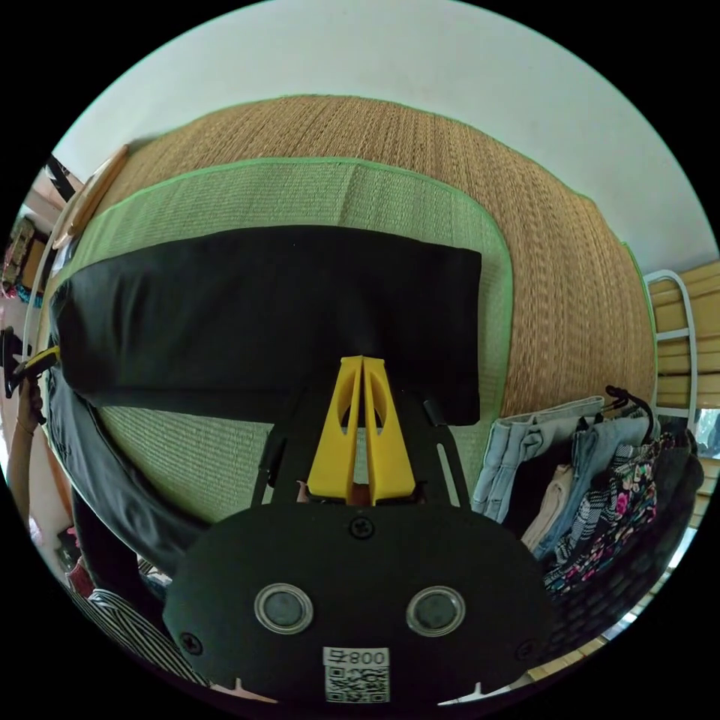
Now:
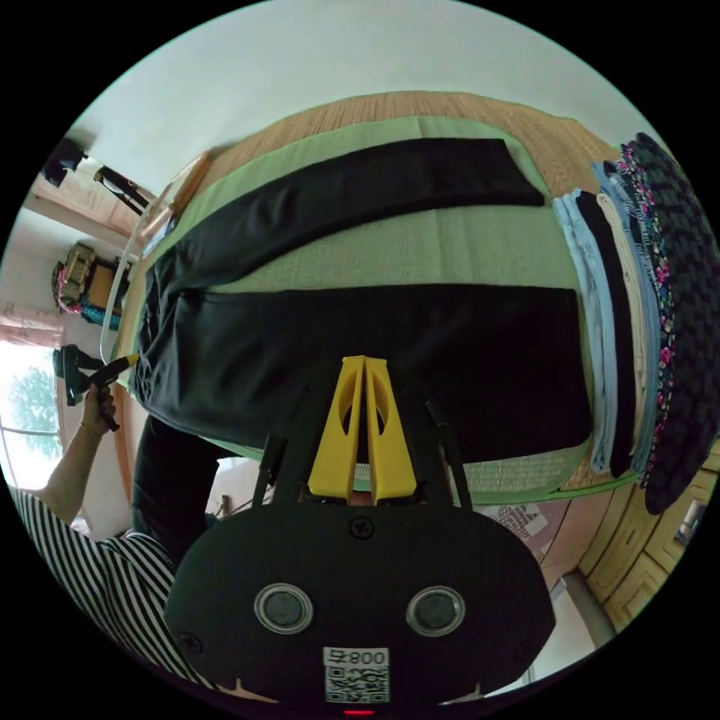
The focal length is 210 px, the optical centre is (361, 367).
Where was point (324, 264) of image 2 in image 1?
[180, 455]
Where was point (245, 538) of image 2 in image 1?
on the gripper
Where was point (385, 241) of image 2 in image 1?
[240, 449]
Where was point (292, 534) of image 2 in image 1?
on the gripper
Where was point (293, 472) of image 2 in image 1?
on the gripper
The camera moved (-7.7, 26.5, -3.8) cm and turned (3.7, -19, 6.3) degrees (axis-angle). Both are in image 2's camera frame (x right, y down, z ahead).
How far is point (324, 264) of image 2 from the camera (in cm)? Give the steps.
Same point in image 1: (180, 455)
Lens distortion: too large to triangulate
Depth by eye ≈ 25.7 cm
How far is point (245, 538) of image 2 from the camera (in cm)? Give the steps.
Same point in image 1: it moves with the camera, so can't triangulate
Depth by eye ≈ 3.9 cm
